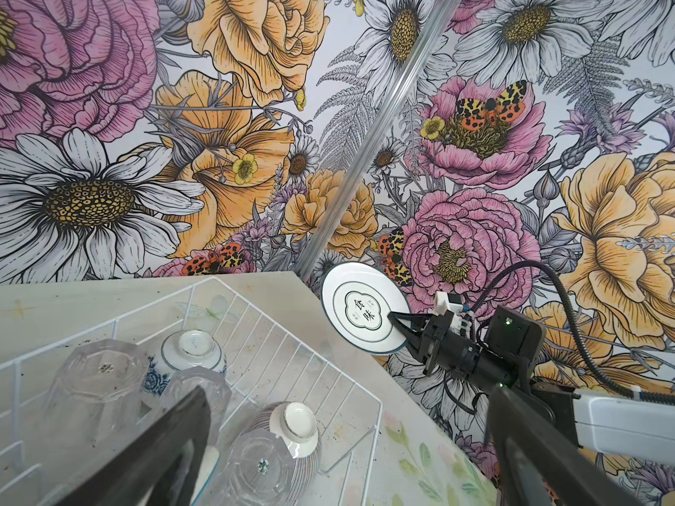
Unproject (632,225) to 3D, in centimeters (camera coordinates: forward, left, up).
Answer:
(52.9, -58.0, 5.0)

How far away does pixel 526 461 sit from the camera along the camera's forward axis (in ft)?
0.27

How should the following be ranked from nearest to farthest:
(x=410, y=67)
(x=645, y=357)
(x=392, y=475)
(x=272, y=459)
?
(x=272, y=459) → (x=392, y=475) → (x=645, y=357) → (x=410, y=67)

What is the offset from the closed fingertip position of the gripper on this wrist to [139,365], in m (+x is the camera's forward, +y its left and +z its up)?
(0.207, 0.205, -0.059)

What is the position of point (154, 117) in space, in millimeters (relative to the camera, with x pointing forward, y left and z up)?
(445, 281, 196)

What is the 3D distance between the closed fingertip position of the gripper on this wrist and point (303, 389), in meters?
0.49

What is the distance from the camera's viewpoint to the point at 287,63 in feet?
1.77

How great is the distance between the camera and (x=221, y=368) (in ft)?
1.34

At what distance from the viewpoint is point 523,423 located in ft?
0.26

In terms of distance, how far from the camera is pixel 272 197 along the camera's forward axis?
0.71 m

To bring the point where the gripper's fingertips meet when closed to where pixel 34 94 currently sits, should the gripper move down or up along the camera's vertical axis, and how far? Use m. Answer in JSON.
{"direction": "up", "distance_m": 0.226}

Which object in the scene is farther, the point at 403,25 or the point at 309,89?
the point at 403,25

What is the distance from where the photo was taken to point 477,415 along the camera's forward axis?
2.227 feet

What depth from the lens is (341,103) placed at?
2.256ft

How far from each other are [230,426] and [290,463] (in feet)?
0.50

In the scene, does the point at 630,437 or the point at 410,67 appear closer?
the point at 630,437

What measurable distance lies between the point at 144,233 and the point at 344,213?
0.53m

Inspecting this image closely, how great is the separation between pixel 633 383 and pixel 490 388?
37.4 cm

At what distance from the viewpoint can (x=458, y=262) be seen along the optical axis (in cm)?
70.8

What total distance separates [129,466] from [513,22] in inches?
36.34

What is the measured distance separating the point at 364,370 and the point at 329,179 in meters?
0.49

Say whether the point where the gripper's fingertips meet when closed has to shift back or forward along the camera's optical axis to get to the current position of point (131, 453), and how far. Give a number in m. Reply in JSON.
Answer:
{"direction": "back", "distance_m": 0.026}

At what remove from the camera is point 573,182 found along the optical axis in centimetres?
57.9

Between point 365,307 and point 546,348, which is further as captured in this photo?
point 546,348

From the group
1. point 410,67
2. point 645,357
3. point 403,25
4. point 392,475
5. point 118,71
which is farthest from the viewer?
point 410,67

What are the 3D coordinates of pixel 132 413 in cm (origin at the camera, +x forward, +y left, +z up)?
(30.3, 20.7, -15.1)

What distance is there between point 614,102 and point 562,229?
10.02 inches
